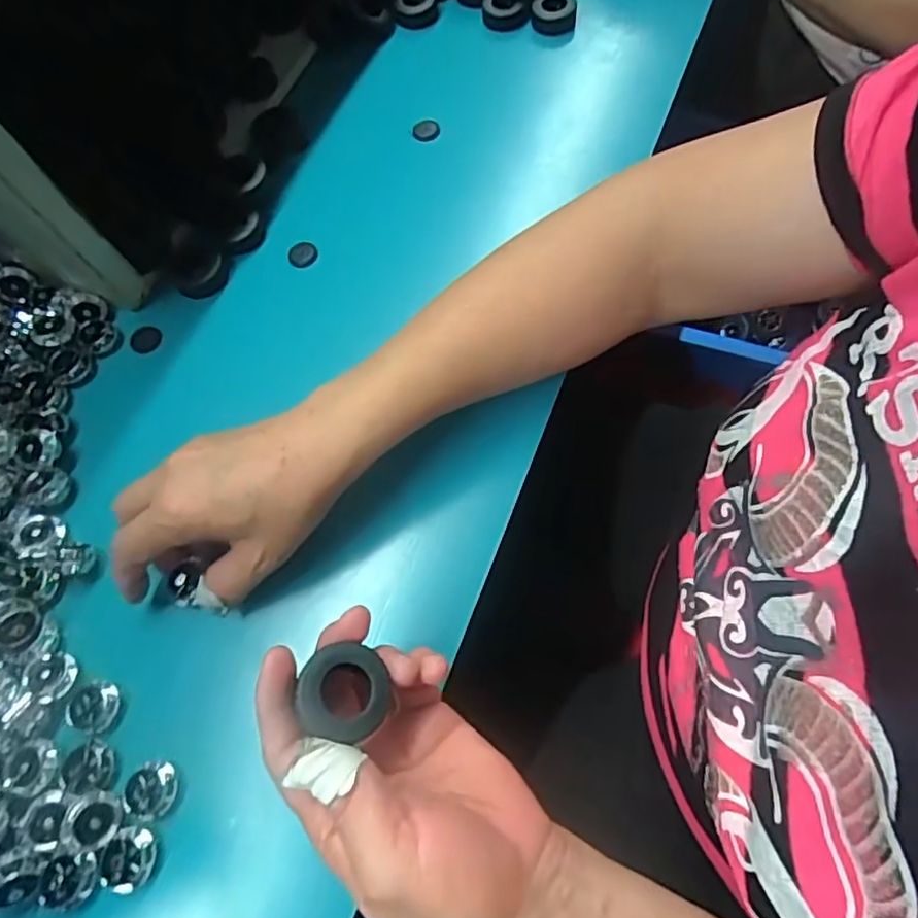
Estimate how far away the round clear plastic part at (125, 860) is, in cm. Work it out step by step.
Edge pixels: (129, 826), (129, 894)
True size ≈ 3.2 cm
Size in the image = 894 - 826 = 68 px
Focal length ≈ 620 px
Distance from the camera = focal length × true size / size in the image = 620 × 3.2 / 68 = 29.2 cm
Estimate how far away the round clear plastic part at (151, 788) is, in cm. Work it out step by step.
Edge pixels: (151, 762), (151, 821)
True size ≈ 2.9 cm
Size in the image = 821 - 762 = 59 px
Distance from the camera = focal length × true size / size in the image = 620 × 2.9 / 59 = 30.5 cm
